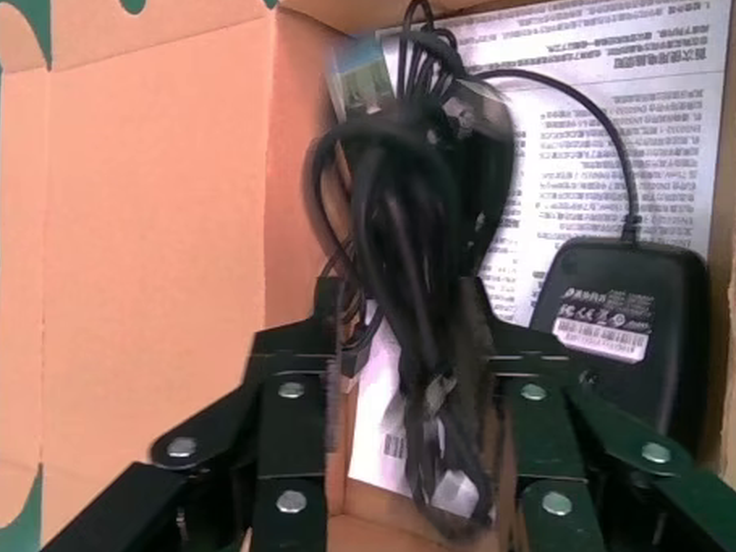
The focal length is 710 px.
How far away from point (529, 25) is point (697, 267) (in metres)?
0.10

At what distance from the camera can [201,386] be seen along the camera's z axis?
332mm

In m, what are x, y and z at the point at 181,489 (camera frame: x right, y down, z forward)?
(-0.026, 0.030, 0.099)

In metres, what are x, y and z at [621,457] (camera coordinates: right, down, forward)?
(0.039, 0.028, 0.107)

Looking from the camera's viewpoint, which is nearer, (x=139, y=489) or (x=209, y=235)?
(x=139, y=489)

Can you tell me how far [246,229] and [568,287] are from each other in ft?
0.47

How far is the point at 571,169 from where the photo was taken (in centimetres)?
24.7

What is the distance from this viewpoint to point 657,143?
0.23m

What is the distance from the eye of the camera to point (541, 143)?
254 mm

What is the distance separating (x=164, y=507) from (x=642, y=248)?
6.71 inches

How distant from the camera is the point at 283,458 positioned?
0.336 ft

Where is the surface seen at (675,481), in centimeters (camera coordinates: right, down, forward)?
(4.4, 3.0, 10.1)

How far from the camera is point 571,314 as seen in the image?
222 mm

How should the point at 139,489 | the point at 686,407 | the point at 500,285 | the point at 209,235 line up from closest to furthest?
the point at 139,489
the point at 686,407
the point at 500,285
the point at 209,235

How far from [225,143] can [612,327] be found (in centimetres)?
18.7

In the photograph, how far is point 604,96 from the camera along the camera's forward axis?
23.7 cm

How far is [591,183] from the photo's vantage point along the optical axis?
0.24 metres

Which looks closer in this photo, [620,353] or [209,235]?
[620,353]

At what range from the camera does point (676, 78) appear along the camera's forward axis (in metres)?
0.22

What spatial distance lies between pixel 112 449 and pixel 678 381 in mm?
300

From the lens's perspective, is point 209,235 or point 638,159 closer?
point 638,159

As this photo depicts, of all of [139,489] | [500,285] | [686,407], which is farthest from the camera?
[500,285]

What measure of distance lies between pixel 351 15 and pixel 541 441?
0.721 ft
